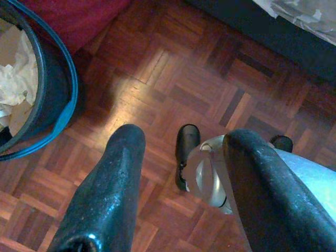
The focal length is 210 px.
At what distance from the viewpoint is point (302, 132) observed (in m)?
0.651

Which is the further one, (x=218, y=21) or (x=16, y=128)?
(x=218, y=21)

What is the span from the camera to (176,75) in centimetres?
62.4

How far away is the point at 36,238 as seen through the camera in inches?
25.59

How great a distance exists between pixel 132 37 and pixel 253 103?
40.8 centimetres

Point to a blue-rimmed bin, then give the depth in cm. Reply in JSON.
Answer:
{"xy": [53, 100], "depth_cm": 38.8}

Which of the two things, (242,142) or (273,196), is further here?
(242,142)

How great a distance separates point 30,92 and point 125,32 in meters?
0.303

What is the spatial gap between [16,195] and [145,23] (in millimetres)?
637

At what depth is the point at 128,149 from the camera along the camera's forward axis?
0.074 meters

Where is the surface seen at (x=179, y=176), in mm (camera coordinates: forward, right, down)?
(616, 30, 142)

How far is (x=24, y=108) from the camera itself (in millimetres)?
461

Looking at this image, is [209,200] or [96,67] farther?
[96,67]

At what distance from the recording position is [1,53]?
1.460 ft

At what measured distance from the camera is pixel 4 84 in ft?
1.553

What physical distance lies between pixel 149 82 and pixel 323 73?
0.499 meters

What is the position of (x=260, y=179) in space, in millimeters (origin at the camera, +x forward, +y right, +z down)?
(67, 29, 17)

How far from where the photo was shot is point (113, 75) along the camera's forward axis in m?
0.614
